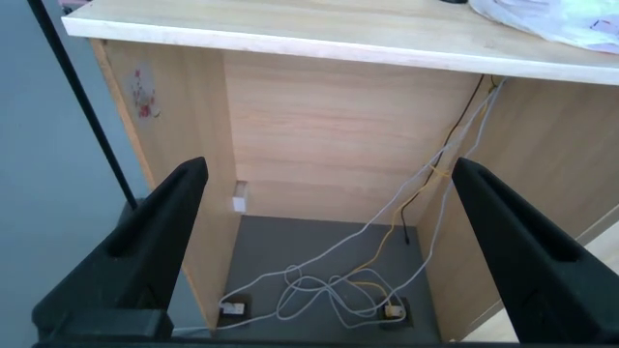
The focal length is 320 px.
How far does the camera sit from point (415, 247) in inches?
51.04

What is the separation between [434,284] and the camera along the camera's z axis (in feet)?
3.835

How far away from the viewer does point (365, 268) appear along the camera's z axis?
1.225 metres

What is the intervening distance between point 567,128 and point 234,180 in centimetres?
93.2

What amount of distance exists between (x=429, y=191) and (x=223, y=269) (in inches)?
31.11

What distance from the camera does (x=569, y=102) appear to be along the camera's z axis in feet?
2.142

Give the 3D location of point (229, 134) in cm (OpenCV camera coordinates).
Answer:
(-24.7, -14.2, 101.9)

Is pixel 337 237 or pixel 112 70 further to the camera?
pixel 337 237

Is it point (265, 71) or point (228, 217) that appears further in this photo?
point (228, 217)

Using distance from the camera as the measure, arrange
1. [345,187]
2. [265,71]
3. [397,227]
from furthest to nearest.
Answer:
[397,227] → [345,187] → [265,71]

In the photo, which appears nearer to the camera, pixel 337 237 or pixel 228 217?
pixel 228 217

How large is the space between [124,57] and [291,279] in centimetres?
94.8

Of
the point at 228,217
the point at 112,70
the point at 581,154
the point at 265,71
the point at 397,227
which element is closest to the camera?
the point at 112,70

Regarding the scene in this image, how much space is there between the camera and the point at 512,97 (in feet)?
2.687

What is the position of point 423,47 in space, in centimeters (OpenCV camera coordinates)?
(11.9, -13.7, 33.3)

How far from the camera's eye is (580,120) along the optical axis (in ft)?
2.050

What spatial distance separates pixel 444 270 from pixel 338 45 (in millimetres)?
996

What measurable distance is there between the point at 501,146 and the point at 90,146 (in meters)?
1.336

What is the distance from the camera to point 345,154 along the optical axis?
1.098 meters

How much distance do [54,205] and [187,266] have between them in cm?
77.3

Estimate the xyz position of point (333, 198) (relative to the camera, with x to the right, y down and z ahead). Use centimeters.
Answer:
(9.7, 7.3, 126.3)

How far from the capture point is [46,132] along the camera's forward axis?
4.117ft

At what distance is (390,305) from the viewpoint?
1.141 metres
